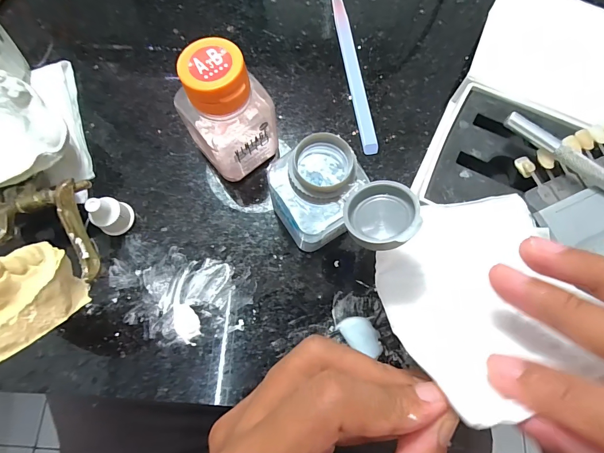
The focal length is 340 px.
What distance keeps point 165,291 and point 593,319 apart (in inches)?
7.49

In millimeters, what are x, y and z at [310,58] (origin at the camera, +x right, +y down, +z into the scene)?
(6, -116, 236)

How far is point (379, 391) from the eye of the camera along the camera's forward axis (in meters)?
0.116

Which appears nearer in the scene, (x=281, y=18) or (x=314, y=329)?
(x=314, y=329)

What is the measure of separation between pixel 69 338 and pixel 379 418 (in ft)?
0.555

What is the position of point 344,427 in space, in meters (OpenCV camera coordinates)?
(0.013, 0.063, 0.107)

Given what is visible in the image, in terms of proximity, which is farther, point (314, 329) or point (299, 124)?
point (299, 124)

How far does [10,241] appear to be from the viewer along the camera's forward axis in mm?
164

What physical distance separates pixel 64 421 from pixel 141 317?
1.111 feet

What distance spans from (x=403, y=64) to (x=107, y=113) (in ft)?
0.660

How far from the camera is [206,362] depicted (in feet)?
0.603

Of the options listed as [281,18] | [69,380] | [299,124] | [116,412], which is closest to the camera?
[69,380]

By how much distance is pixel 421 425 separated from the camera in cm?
11.4

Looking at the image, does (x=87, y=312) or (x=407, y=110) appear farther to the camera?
(x=407, y=110)

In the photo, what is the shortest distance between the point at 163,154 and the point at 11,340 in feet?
0.417

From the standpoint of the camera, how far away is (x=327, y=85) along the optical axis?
23.1 cm

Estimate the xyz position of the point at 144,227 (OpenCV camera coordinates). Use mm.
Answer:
(-93, 1, 203)

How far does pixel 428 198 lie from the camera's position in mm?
185

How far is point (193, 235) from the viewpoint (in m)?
0.202

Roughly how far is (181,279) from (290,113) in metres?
0.125

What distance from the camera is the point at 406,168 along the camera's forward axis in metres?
0.215

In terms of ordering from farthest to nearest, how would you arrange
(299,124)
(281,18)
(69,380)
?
(281,18) → (299,124) → (69,380)

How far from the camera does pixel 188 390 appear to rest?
0.589 ft
